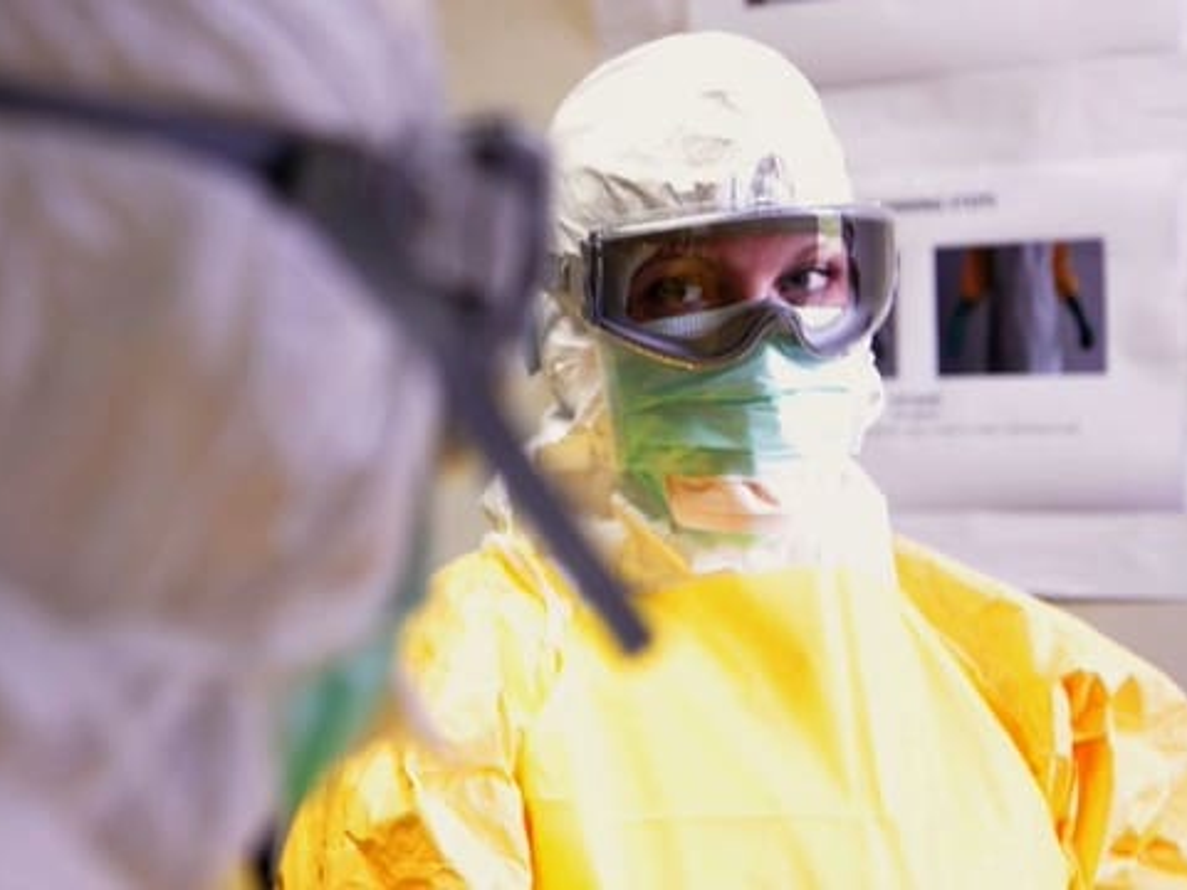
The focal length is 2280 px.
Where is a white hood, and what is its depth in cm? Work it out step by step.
Location: (696, 166)
Opposite edges: (666, 38), (725, 567)
Apparent size = sqrt((725 - 666)**2 + (567 - 38)**2) = 532 px
Physical size ~ 28.9 cm
Depth = focal length * physical size / apparent size = 2280 * 28.9 / 532 = 123.9 cm
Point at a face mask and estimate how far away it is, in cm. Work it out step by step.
Location: (735, 416)
Opposite edges: (614, 431), (879, 396)
Apparent size = sqrt((879 - 614)**2 + (431 - 396)**2) = 267 px
Physical size ~ 14.0 cm
Depth = focal length * physical size / apparent size = 2280 * 14.0 / 267 = 119.6 cm
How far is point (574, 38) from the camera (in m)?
1.555
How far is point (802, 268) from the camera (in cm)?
120.9
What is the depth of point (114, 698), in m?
0.690
